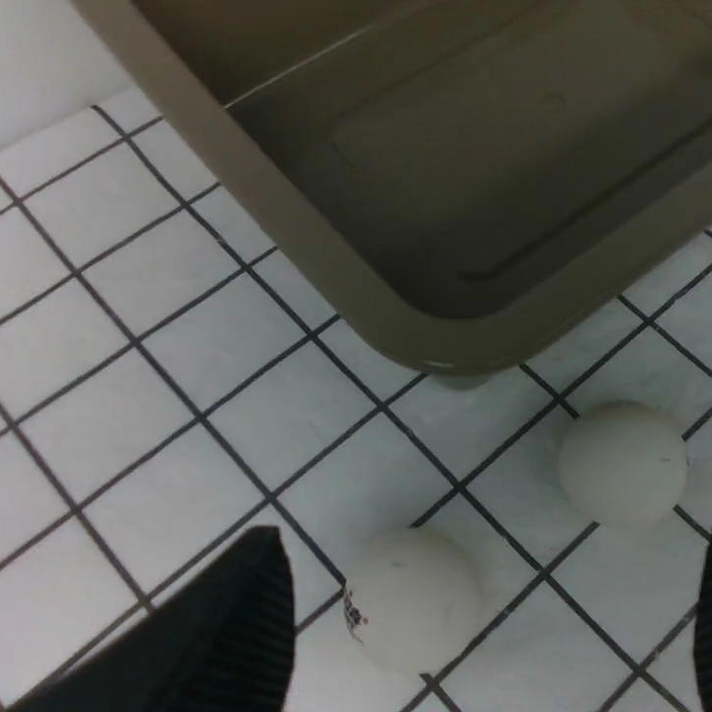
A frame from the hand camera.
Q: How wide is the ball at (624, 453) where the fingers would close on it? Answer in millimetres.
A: roughly 40 millimetres
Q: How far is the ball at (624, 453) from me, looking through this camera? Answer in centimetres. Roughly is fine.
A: Estimated at 28 centimetres.
